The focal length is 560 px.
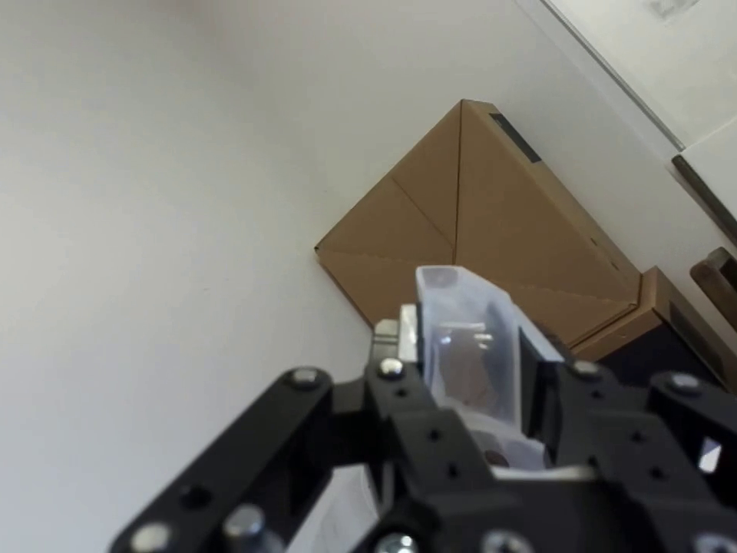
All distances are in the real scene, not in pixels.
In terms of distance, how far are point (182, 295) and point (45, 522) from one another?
32.8cm

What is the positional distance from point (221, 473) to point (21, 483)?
1.602 feet

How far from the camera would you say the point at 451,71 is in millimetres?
1126

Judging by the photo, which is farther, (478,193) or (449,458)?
(478,193)

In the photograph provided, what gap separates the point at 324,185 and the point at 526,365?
1.14 metres

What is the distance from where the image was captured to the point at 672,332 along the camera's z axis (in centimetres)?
96.6

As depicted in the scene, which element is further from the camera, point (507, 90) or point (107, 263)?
point (507, 90)

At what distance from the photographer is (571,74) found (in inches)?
41.54

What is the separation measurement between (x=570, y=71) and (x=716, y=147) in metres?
0.39

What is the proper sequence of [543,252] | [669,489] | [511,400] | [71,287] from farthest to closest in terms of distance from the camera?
[543,252] > [71,287] > [511,400] > [669,489]

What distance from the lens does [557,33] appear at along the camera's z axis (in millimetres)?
1052

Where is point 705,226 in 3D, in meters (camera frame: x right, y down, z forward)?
(0.628, -0.092, 1.073)

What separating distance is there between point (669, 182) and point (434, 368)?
3.513 ft

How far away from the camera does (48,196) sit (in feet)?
2.22

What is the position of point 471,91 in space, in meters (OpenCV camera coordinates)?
(0.203, -0.365, 1.122)

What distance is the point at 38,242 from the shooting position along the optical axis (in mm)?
628

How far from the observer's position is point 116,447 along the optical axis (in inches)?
21.56

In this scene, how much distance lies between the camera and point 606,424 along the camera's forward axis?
102 millimetres

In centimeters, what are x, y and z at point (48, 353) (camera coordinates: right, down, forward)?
(-32.3, 7.8, 55.9)

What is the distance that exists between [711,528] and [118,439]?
1.886 feet

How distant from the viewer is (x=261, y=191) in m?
1.05

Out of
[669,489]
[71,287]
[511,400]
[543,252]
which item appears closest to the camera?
[669,489]

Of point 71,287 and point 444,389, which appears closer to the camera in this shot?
point 444,389
